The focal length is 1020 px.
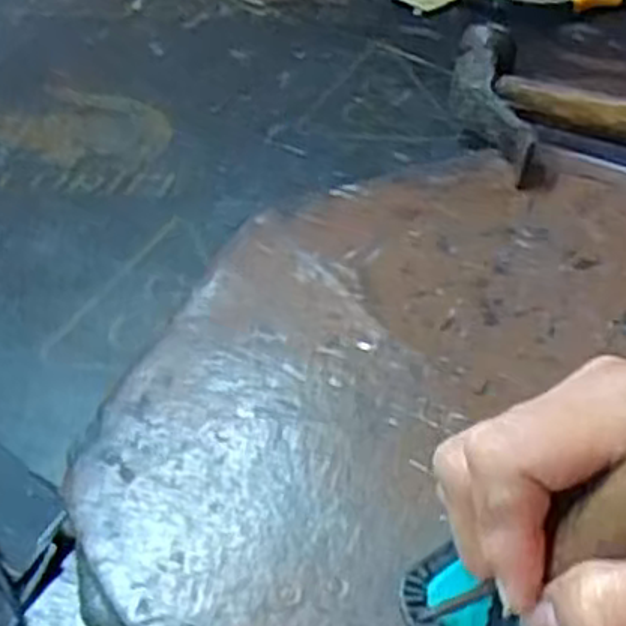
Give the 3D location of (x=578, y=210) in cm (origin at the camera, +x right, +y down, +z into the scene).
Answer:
(11.0, -4.2, 41.4)

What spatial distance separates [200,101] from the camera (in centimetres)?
50.7

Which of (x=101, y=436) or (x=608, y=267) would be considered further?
(x=608, y=267)

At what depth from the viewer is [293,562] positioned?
0.999 feet

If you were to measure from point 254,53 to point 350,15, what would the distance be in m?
0.064

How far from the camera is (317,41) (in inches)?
21.42

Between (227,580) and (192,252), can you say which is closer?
(227,580)

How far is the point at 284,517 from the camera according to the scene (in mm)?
316

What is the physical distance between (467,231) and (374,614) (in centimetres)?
17.1

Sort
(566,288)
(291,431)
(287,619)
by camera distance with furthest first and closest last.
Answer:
(566,288), (291,431), (287,619)

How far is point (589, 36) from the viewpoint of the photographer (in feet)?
1.774

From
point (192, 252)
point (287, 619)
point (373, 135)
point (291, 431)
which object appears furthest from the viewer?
point (373, 135)

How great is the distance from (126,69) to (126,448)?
0.253 metres

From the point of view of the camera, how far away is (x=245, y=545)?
311 millimetres

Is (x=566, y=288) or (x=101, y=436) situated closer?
(x=101, y=436)

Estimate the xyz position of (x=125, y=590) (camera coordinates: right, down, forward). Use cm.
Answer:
(-5.4, 8.0, 30.1)

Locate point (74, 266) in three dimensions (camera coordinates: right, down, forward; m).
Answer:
(-0.096, -0.019, 0.426)

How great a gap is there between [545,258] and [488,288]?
0.029m

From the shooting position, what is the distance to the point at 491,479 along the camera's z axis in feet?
0.794

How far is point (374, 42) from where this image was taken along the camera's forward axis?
0.539 m

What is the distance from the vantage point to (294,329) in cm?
37.3

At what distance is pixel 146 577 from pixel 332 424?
0.077 metres

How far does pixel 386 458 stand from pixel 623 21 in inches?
13.19
